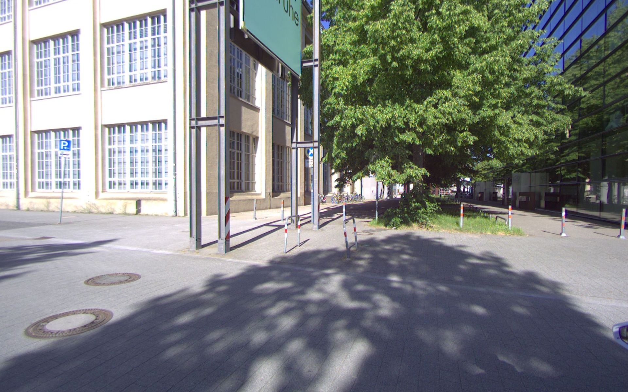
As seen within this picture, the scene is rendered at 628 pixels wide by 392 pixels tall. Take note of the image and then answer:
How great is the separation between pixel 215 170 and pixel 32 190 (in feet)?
62.1

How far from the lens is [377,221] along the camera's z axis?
12.5 m

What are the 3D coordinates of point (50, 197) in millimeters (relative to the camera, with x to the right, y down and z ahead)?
(-15358, -48, 18584)

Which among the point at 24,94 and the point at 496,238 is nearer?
the point at 496,238

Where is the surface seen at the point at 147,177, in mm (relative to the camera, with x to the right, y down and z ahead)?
(-8798, -1030, 16788)

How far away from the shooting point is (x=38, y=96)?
759 inches

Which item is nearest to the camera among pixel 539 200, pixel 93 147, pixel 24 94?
pixel 93 147

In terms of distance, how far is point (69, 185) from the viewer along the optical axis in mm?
18821

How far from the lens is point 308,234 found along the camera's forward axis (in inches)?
396

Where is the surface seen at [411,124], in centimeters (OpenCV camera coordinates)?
(276, -205, 934)

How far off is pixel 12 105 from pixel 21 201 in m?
5.60

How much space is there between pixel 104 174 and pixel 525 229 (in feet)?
67.1

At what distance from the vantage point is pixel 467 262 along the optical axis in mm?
6937

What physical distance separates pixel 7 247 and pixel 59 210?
12.2m

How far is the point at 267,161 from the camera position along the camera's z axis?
22.0 metres

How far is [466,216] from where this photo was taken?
15.1 metres

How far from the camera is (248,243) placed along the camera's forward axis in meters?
8.64

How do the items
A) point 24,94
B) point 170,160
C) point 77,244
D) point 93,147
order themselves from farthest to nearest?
point 24,94
point 93,147
point 170,160
point 77,244

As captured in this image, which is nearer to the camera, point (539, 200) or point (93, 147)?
point (93, 147)

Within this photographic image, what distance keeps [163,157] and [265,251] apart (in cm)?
1200

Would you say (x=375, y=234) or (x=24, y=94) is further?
(x=24, y=94)

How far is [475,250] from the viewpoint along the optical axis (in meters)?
8.15

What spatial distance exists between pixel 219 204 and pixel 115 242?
3285 mm
